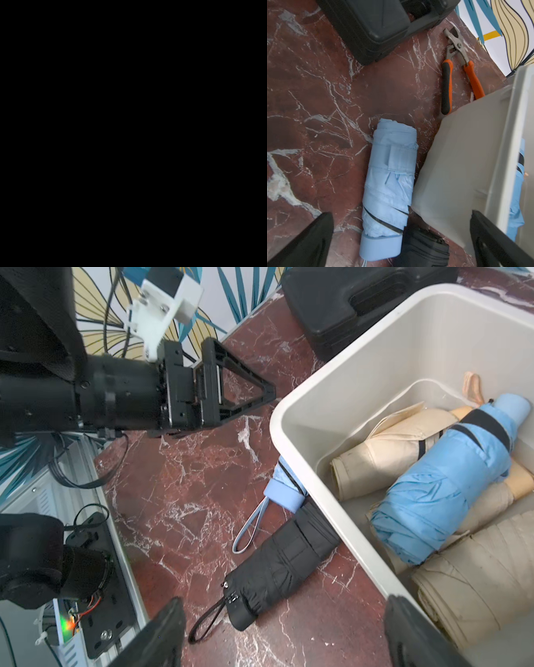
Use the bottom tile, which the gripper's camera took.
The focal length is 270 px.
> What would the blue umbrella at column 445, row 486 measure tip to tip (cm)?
17.2
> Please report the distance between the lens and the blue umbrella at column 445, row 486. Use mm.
225
